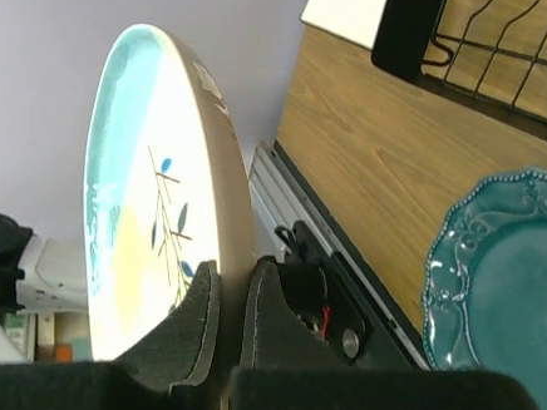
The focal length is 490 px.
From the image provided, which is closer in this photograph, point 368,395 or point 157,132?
point 368,395

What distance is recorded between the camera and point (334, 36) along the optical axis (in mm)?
590

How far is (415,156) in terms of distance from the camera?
45.1cm

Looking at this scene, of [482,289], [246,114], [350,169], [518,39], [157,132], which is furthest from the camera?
[246,114]

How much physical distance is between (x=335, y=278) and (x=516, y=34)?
1.038 ft

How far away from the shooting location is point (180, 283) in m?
0.187

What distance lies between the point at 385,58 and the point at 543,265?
0.626 ft

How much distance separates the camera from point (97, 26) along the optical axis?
2.004 ft

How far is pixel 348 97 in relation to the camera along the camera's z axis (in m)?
0.560

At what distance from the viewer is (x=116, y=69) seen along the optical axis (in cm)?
23.0

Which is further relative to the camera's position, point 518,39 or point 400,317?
point 400,317

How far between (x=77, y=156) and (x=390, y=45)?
48.7cm

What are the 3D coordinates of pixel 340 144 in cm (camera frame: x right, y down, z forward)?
(7.7, -6.9, 57.3)

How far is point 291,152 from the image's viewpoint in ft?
2.264

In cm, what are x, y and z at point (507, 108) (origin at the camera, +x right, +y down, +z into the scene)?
(15.4, -6.4, 32.7)

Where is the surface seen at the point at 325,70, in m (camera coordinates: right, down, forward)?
(0.064, -0.165, 0.607)

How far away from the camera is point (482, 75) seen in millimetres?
354

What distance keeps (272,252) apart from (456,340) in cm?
38.1

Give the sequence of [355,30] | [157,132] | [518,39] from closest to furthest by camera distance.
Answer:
[157,132] < [518,39] < [355,30]

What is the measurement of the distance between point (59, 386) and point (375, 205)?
0.490 meters

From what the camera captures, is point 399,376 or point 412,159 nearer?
point 399,376

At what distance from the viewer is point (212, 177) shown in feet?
0.441
